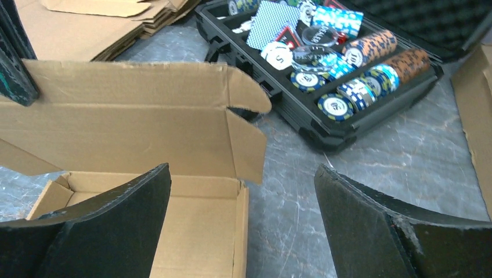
which way would the brown corrugated-cardboard box at [472, 77] have to go, left or right, to be in the middle of the frame horizontally? Left.
Would you say the claw sits to the right of the lid at [443, 25]? (yes/no) No.
In the image, to move the brown corrugated-cardboard box at [472, 77] to the lid at [443, 25], is the direction down or up? Up.
Looking at this image, if the gripper moves 40 centimeters forward, will the fingertips stop short of the brown corrugated-cardboard box at [472, 77]? (yes/no) No.
Does forward motion of 51 centimeters put the gripper's fingertips on the far side of the point level with the lid at [443, 25]? (yes/no) Yes.
